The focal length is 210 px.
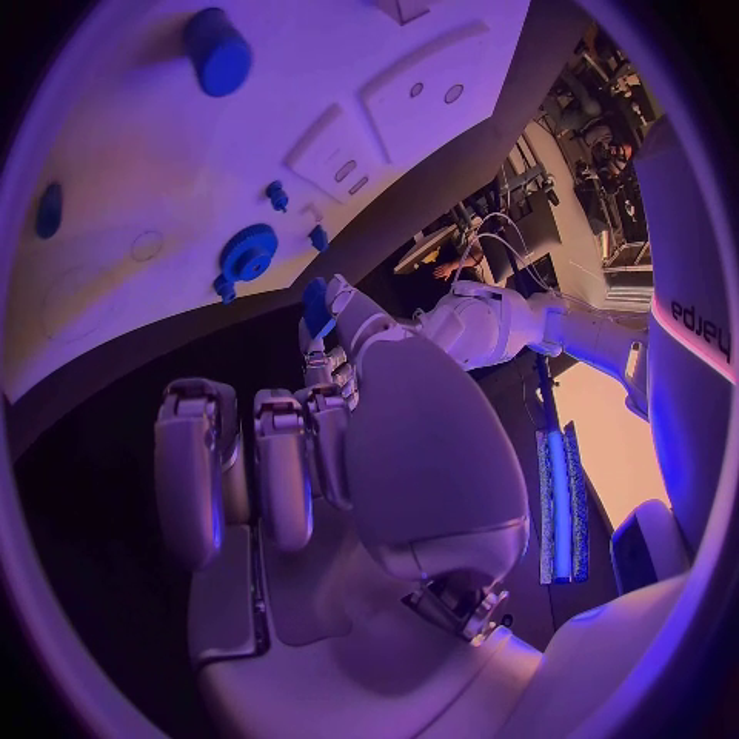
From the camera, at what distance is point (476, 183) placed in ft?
1.410

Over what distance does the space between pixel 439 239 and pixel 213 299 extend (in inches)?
63.94

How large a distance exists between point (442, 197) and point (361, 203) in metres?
0.295

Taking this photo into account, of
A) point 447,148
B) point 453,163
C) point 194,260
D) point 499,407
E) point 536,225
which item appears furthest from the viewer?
point 499,407

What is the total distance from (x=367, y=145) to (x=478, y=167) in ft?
1.185

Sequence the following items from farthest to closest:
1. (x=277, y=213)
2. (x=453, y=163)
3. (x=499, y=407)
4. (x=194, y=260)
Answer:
1. (x=499, y=407)
2. (x=453, y=163)
3. (x=277, y=213)
4. (x=194, y=260)

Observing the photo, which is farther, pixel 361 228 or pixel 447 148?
pixel 361 228

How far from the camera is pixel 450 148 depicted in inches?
8.84

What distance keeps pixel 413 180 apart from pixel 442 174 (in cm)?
8.2

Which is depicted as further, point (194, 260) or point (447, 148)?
point (447, 148)

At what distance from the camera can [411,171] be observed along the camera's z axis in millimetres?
243

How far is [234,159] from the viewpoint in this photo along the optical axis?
0.286 feet

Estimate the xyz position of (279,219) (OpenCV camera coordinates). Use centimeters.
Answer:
(-8.2, -11.7, 17.3)

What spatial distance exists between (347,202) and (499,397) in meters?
2.536

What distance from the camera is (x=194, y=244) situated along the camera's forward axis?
117 mm

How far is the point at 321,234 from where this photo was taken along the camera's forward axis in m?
0.233

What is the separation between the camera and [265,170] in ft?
0.368

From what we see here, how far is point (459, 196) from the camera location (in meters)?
0.463

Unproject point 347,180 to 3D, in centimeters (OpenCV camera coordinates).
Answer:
(-1.7, -14.9, 17.3)

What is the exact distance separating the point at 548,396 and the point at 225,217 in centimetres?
82.0

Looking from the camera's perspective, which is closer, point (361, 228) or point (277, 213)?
point (277, 213)

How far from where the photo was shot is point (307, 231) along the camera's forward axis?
229mm

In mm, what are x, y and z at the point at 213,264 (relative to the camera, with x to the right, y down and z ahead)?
(-140, -78, 153)
